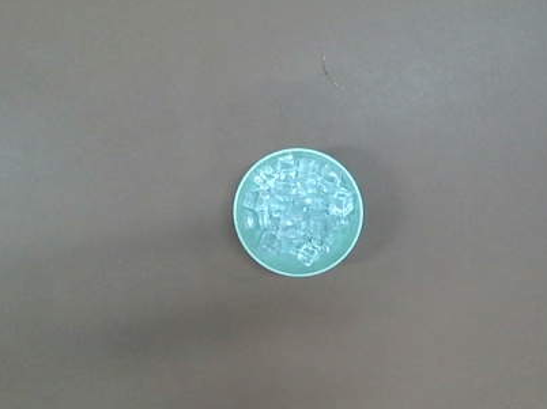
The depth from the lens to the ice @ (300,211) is fifty-seven centimetres.
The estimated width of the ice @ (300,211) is twelve centimetres.
